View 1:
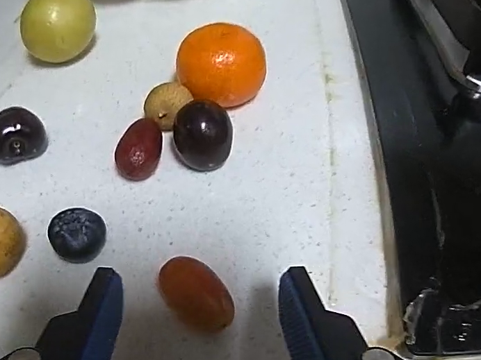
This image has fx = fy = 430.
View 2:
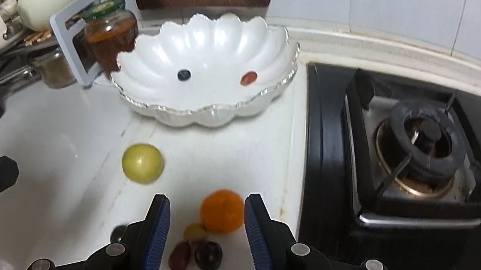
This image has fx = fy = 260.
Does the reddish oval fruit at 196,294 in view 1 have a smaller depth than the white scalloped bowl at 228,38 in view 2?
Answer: yes
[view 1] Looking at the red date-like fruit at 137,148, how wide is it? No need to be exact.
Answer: around 2 centimetres
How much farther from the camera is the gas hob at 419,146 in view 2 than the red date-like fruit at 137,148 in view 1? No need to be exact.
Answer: 4 centimetres
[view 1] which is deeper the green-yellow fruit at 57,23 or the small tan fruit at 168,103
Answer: the green-yellow fruit
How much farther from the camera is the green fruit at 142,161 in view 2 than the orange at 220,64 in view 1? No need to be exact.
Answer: 8 centimetres
